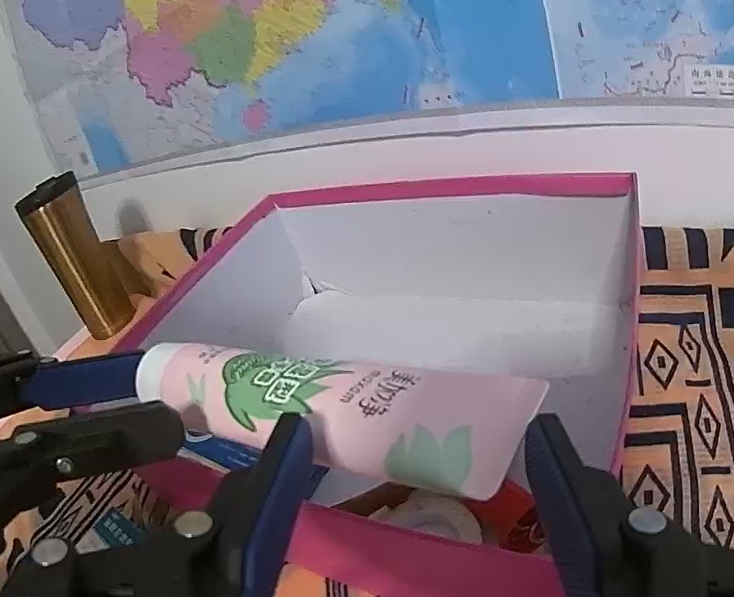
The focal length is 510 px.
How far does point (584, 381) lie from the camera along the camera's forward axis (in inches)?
11.34

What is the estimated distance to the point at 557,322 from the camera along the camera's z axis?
33.6cm

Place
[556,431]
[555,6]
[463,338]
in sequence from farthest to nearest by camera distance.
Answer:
1. [463,338]
2. [555,6]
3. [556,431]

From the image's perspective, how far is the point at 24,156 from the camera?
2.515ft

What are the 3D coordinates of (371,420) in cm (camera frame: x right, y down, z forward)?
(0.1, 3.0, 12.1)

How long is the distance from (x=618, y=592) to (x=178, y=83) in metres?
0.540

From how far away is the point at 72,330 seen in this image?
1167 mm

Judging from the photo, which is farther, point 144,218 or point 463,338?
point 144,218

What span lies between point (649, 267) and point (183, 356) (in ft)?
0.961

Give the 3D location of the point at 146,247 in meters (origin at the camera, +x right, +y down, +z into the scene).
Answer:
(-0.288, -0.065, 0.608)

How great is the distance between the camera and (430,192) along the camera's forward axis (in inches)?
13.43

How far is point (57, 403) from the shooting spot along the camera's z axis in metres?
0.172

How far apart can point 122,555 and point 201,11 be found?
46.4 centimetres

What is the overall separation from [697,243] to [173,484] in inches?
13.91

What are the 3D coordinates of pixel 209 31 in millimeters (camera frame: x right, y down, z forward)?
(-153, -247, 408)

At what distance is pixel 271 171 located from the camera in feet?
1.560

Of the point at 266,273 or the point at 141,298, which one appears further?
the point at 141,298

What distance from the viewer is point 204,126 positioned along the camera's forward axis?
0.483m

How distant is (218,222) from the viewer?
562 mm

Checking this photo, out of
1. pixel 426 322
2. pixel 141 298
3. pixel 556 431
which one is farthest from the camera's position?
pixel 141 298

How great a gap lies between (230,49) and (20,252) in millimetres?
1031

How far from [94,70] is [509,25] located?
0.508m

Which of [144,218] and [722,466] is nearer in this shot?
[722,466]
